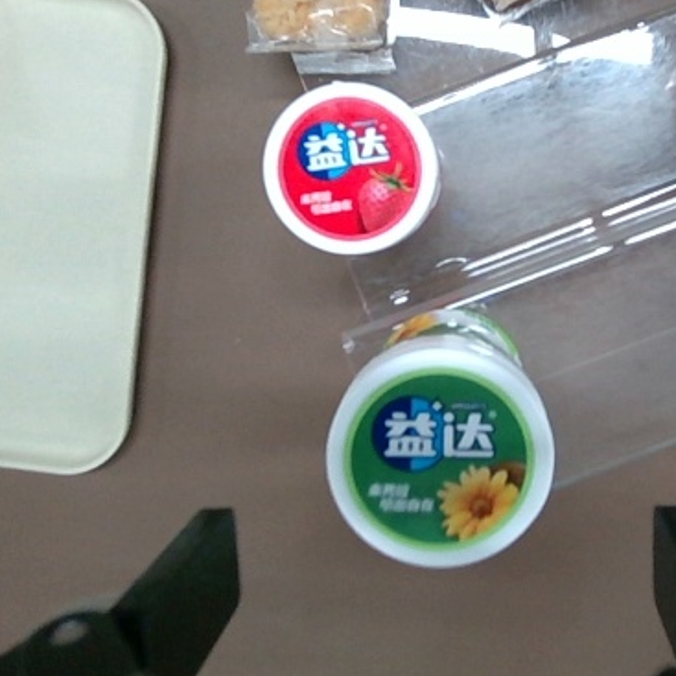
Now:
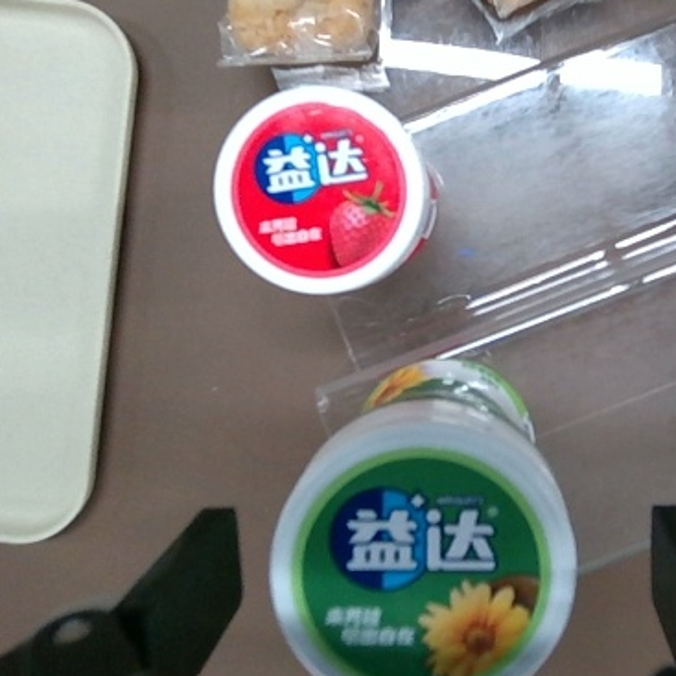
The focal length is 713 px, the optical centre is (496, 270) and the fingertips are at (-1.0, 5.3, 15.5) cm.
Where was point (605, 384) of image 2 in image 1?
[582, 332]
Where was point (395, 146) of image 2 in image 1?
[412, 133]
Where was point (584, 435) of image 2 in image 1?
[565, 374]
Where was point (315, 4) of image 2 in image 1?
out of view
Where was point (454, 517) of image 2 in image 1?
[463, 418]
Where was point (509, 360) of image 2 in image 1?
[502, 311]
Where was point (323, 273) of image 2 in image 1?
[352, 237]
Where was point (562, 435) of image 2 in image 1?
[547, 376]
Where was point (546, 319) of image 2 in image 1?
[536, 277]
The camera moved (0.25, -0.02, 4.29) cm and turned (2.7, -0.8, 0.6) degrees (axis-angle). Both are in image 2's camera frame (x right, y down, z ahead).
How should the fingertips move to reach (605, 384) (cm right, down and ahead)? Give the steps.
Match in image 1: (582, 332)
Lens distortion: small
Corrected for the turn = (582, 332) rotated by (-2.7, 0.8, -0.6) degrees = (593, 365)
Parallax in y = 365 - 384 = -19 px
Pixels from centre = 365 - 270 = 95 px
Depth = (focal length * move down - pixels from centre * move ahead) / parallax = (713 * (-0.02) - 95 * 4.29) / (-19) = (-14.26 - 407.55) / (-19) = -421.81 / (-19) = 22.2 cm
Right of the camera = (x - centre x) * depth / focal length = (605 - 496) * 22.2 / 713 = 3.4 cm
Down from the camera = (y - centre y) * depth / focal length = (384 - 270) * 22.2 / 713 = 3.5 cm
From the fingertips = (right, down, depth) - fingertips = (3.4, 3.5, 22.2) - (-1.0, 5.3, 15.5) = (4.4, -1.8, 6.7) cm
Would closing now pinch that exact spot? no
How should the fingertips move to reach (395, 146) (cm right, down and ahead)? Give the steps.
Match in image 1: (412, 133)
Lens distortion: small
Corrected for the turn = (412, 133) rotated by (-2.7, 0.8, -0.6) degrees = (421, 169)
Parallax in x = 421 - 395 = 26 px
Pixels from centre = 421 - 496 = -75 px
Depth = (focal length * move right - pixels from centre * move ahead) / parallax = (713 * 0.25 - (-75) * 4.29) / 26 = (178.25 - (-321.75)) / 26 = 500 / 26 = 19.2 cm
Right of the camera = (x - centre x) * depth / focal length = (395 - 496) * 19.2 / 713 = -2.7 cm
Down from the camera = (y - centre y) * depth / focal length = (146 - 270) * 19.2 / 713 = -3.3 cm
From the fingertips = (right, down, depth) - fingertips = (-2.7, -3.3, 19.2) - (-1.0, 5.3, 15.5) = (-1.7, -8.6, 3.7) cm
Would closing now pinch that exact spot? no
